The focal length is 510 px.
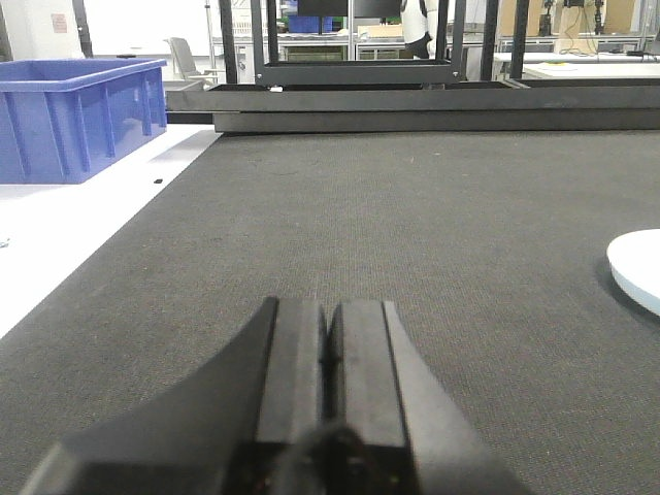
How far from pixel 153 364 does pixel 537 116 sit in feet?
2.91

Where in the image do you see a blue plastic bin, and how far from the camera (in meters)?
(71, 112), 0.802 meters

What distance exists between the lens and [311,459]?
0.235ft

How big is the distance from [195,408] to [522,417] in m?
0.26

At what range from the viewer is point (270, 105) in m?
0.99

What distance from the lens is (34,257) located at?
1.742 feet

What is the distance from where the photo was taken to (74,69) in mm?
1089

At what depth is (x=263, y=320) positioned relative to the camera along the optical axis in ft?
0.34

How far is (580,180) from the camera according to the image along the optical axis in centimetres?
69.3

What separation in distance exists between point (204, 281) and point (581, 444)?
1.003ft

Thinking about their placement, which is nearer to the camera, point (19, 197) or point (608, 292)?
point (608, 292)

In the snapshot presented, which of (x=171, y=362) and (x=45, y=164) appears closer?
(x=171, y=362)

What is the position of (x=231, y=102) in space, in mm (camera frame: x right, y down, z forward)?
(-171, -234, 989)

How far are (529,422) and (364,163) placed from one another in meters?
0.56

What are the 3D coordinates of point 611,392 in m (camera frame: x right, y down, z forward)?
(0.173, 0.101, 0.304)

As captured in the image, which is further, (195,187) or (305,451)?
(195,187)

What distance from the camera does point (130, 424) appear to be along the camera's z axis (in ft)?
0.24

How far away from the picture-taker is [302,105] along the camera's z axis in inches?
38.88
